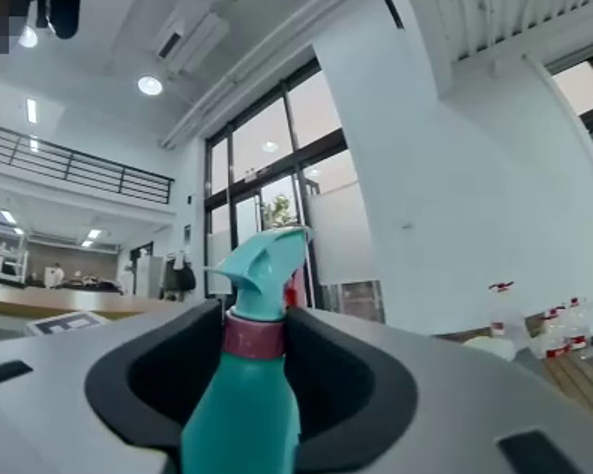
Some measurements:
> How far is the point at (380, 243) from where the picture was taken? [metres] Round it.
2.5 m
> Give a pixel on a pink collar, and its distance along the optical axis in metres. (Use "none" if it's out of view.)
(252, 332), 0.1 m
